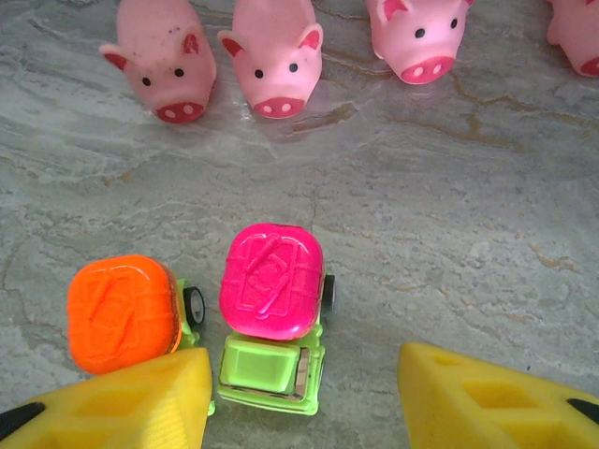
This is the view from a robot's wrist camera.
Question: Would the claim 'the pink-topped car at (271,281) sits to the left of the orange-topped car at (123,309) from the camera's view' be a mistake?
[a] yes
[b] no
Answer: [a]

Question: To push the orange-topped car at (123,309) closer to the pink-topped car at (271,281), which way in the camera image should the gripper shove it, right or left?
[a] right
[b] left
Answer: [a]

